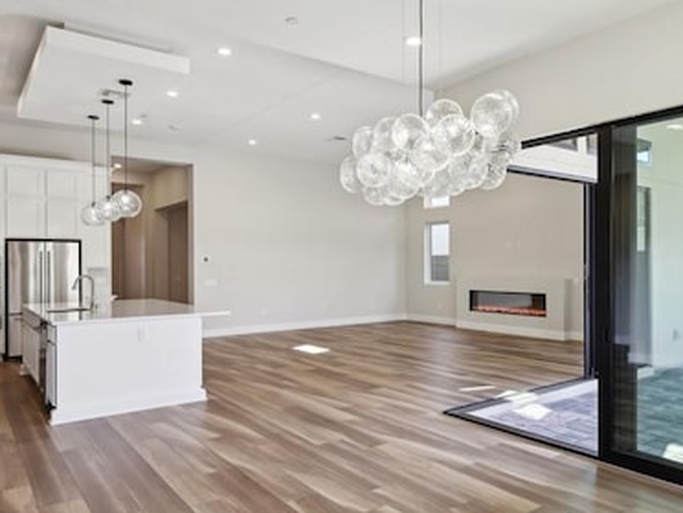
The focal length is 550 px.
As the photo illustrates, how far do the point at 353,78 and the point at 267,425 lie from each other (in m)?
3.91

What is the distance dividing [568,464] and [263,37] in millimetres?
3723

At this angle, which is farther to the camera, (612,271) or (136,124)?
(136,124)

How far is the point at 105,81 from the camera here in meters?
5.76

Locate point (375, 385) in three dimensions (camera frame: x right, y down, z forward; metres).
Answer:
(0.40, 1.43, 6.09)

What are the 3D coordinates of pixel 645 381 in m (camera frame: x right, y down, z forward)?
(2.02, 0.83, 3.41)

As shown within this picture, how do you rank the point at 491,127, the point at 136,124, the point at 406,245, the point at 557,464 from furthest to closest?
the point at 406,245 → the point at 136,124 → the point at 557,464 → the point at 491,127

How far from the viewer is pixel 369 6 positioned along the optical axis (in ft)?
11.9

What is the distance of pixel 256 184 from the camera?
1106cm

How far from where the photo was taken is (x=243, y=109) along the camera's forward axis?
25.7 feet

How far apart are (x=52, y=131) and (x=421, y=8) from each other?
24.9 feet

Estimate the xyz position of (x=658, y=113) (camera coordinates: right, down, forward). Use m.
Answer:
(2.01, -0.91, 3.29)

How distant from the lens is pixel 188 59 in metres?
5.71

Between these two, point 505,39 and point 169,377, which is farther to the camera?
point 169,377

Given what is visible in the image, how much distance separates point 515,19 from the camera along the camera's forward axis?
11.8 feet

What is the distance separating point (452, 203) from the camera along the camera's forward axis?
1159 cm

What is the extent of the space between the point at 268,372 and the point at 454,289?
557 cm

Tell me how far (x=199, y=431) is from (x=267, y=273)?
657 centimetres

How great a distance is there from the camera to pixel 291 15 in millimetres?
3824

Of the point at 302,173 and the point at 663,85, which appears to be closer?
the point at 663,85

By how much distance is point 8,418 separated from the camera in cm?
527

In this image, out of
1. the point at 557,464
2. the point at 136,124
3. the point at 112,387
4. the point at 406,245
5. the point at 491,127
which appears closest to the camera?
the point at 491,127

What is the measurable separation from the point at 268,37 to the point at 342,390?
11.5 feet
